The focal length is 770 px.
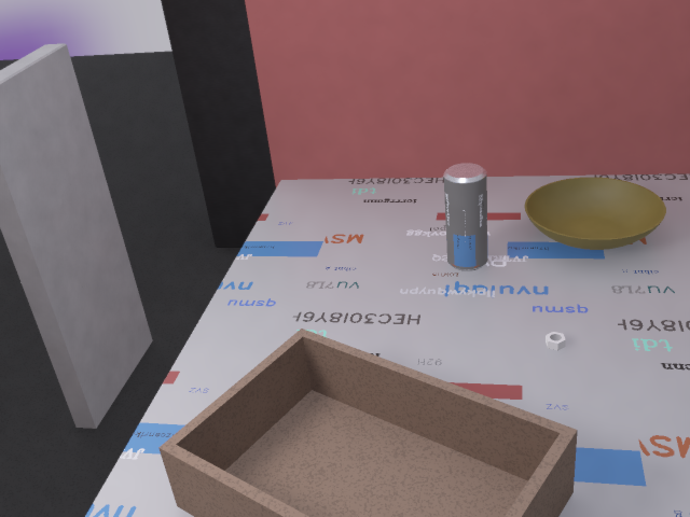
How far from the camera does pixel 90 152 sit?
6.728 feet

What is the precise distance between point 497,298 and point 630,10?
0.464 metres

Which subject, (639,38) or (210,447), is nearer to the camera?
(210,447)

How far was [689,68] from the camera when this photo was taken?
3.610 feet

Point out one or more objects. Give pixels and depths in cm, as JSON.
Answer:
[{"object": "bowl", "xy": [595, 212], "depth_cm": 109.8}, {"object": "can", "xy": [466, 215], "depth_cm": 96.5}, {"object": "nut", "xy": [555, 340], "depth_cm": 85.3}]

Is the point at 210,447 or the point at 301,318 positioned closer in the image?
the point at 210,447

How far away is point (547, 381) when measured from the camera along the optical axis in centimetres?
81.2

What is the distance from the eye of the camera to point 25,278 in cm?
185.4

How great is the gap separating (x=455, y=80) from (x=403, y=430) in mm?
608

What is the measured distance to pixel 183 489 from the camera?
691mm

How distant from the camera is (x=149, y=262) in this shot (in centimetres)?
285.6

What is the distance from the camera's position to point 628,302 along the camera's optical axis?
917mm

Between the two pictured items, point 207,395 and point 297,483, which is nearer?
point 297,483

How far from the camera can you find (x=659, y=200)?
1037 mm

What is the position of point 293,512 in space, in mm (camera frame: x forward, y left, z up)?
(603, 40, -198)

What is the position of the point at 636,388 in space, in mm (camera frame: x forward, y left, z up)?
(790, -298, -133)

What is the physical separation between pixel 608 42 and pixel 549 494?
723 millimetres

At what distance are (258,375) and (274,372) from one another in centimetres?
2.4
